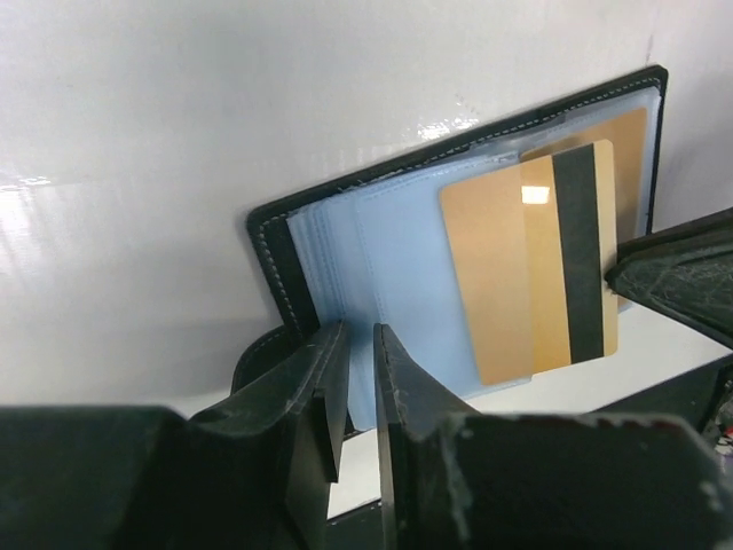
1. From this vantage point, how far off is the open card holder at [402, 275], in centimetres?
14.7 cm.
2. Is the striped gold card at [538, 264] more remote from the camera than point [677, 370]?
No.
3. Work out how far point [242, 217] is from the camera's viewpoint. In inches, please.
5.0 in.
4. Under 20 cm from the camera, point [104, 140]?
Yes.
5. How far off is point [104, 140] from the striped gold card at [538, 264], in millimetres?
134 mm.
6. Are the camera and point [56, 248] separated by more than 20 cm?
No.
